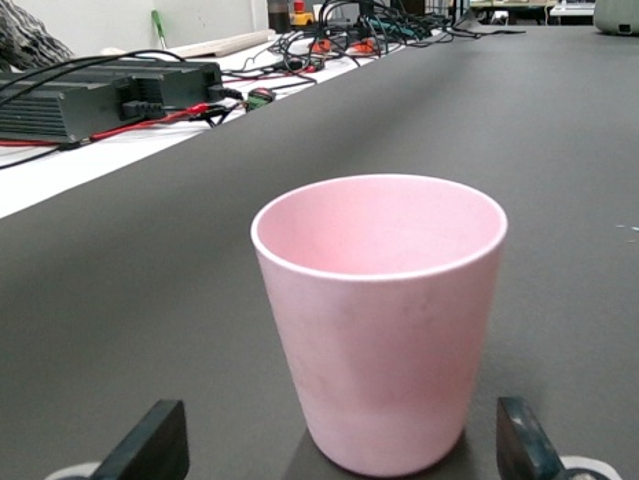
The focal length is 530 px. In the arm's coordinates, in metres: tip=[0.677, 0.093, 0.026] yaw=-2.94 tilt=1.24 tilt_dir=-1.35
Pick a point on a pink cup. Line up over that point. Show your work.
Pink cup: at (381, 317)
Spot straight below the gripper: (344, 434)
Gap right in the picture: about 0.013 m
Gap up in the picture: about -0.009 m, after correcting for the viewing angle (in raw pixels, the point is above the landing spot)
Picture right, in the arm's axes = (cos(yaw), sin(yaw)) = (cos(-2.94), sin(-2.94)) = (-0.980, -0.200)
Picture up, in the arm's axes = (-sin(yaw), cos(yaw)) = (0.200, -0.980)
Move = gap right * picture right + gap up * picture up = 0.013 * (-0.980, -0.200) + (-0.009) * (0.200, -0.980) = (-0.015, 0.006) m
New position = tip + move = (0.677, 0.093) + (-0.015, 0.006) = (0.662, 0.099) m
Distance to move = sqrt((-0.015)^2 + 0.006^2) = 0.016 m
Lined up to begin with (within 0.02 m)? 0.016 < 0.02, so yes
